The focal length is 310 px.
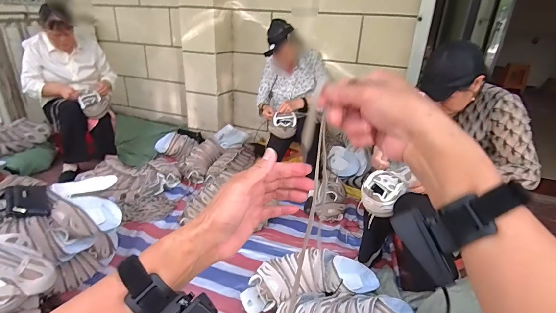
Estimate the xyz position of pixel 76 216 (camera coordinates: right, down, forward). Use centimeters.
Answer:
(-74.1, 22.2, 115.5)

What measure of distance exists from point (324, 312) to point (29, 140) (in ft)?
6.852

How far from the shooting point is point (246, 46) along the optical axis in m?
2.474

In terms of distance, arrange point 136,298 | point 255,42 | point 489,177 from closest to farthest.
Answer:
1. point 489,177
2. point 136,298
3. point 255,42

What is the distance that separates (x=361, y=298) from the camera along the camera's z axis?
103.8cm

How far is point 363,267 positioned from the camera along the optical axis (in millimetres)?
1281

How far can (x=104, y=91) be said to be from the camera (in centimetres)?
220.2

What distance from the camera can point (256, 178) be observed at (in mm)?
330

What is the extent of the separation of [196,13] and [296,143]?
1178 mm

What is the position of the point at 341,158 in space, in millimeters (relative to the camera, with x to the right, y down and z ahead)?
(413, 14, 2048)

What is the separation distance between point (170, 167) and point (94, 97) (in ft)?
1.975

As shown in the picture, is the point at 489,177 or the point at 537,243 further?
the point at 489,177

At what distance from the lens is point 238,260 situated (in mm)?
1448

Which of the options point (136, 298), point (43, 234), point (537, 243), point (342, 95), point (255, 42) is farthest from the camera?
point (255, 42)

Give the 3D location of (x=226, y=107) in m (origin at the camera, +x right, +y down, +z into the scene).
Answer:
(-0.418, -0.398, 2.586)

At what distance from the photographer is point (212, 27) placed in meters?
2.134

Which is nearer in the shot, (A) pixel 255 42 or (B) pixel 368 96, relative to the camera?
(B) pixel 368 96

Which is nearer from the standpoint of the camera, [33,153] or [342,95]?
[342,95]

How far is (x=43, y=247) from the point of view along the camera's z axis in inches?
42.35

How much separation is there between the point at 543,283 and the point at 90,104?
2.179m

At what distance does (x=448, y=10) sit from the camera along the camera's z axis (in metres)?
1.863

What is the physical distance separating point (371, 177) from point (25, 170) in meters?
2.081

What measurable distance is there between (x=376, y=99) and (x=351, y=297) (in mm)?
955
